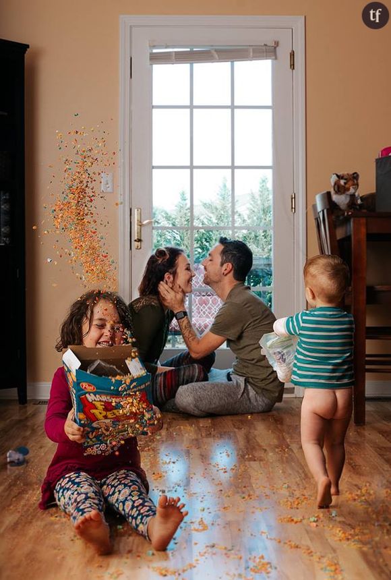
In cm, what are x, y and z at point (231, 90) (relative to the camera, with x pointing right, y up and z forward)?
(21, 119, 403)

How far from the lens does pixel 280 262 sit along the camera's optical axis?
4035mm

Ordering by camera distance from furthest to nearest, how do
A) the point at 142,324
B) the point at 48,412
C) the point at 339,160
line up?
the point at 339,160, the point at 142,324, the point at 48,412

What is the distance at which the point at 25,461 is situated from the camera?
246cm

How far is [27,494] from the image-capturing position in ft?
6.82

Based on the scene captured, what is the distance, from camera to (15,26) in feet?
13.0

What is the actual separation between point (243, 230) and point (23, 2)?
6.06 feet

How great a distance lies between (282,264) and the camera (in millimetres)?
4035

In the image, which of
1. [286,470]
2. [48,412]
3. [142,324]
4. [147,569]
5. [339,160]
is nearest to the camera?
[147,569]

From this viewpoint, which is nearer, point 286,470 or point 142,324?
point 286,470

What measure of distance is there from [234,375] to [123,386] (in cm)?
186

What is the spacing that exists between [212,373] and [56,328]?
3.20ft

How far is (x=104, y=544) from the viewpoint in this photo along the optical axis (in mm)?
1593

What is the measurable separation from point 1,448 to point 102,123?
207cm

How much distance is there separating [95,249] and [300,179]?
4.23ft

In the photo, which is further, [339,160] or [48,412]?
[339,160]

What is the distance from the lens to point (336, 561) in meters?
1.55

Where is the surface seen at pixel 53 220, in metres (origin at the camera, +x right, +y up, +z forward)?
(-0.82, 0.40, 3.94)

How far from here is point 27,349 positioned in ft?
13.1

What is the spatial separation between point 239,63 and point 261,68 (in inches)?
5.2

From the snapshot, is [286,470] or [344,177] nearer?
[286,470]

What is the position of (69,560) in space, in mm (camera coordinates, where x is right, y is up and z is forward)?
(-294, -628, 1578)

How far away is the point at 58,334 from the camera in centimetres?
394
